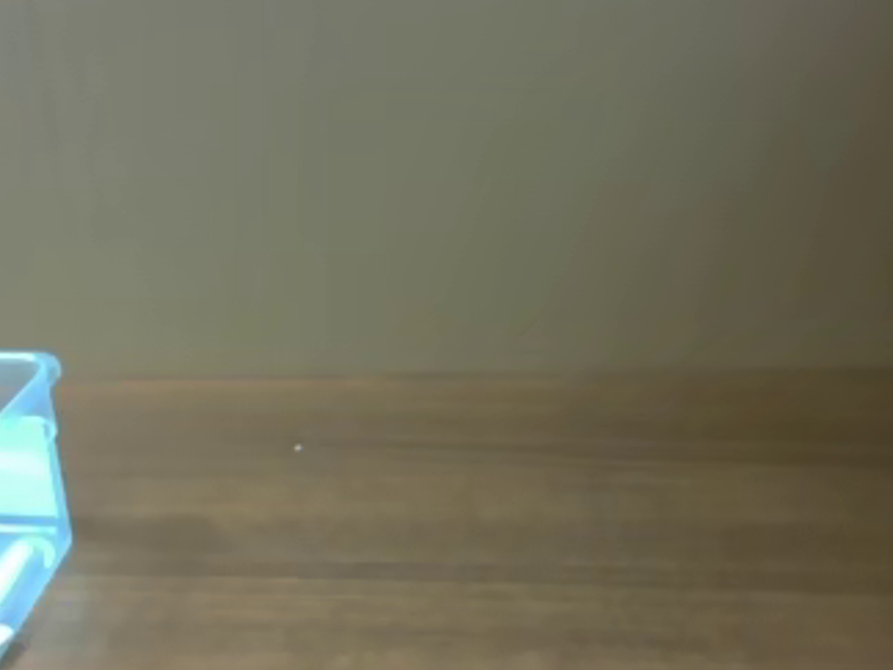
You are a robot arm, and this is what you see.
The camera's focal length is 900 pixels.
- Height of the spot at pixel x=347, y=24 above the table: 223 mm
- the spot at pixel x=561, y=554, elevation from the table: 0 mm
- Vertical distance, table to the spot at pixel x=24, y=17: 232 mm
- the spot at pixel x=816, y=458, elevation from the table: 0 mm
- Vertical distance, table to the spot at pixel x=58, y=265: 79 mm
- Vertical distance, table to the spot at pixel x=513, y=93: 183 mm
